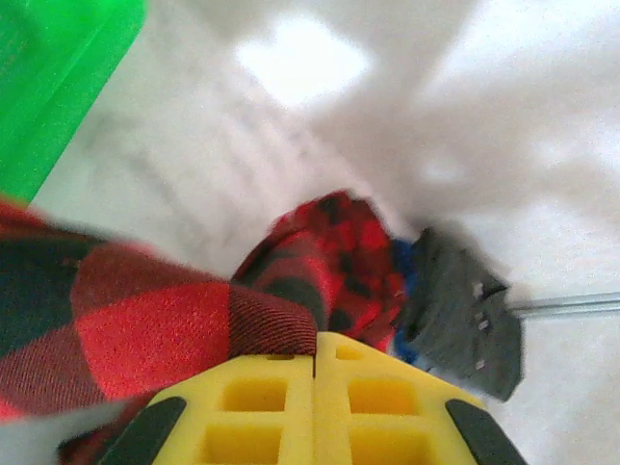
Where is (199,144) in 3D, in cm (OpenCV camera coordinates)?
(-11.5, -9.2, 42.2)

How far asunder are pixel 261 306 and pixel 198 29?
1.483ft

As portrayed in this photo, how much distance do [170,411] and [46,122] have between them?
23.3cm

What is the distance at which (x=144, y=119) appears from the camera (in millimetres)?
380

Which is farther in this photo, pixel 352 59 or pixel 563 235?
pixel 563 235

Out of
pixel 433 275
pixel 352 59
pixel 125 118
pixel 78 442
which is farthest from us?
pixel 433 275

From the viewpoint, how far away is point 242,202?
0.451m

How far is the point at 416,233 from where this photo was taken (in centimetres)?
75.1

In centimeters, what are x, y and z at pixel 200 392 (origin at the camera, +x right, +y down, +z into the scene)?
(-1.8, 2.6, 6.6)

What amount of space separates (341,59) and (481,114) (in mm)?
182

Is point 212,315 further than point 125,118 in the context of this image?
No

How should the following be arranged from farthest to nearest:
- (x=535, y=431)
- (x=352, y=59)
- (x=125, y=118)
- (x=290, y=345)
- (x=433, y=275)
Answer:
(x=535, y=431)
(x=433, y=275)
(x=352, y=59)
(x=125, y=118)
(x=290, y=345)

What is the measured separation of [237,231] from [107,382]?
33.9 centimetres

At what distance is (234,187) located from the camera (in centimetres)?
44.6

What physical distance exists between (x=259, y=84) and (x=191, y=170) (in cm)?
16.9

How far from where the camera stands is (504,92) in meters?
0.458

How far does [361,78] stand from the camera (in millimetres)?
485

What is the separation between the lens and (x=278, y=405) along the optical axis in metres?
0.072

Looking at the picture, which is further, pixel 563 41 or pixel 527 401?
pixel 527 401

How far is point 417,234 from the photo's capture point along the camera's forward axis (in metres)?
0.754

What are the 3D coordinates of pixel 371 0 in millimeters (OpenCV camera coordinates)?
(62, -232, 402)

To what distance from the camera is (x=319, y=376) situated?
0.234 feet

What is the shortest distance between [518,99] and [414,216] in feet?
0.931
